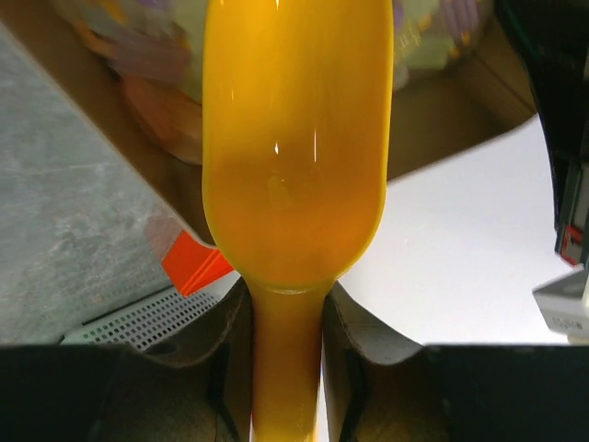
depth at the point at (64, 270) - 0.349 metres
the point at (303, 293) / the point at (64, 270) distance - 0.332 metres
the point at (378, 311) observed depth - 0.675 metres
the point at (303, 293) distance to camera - 0.107 metres
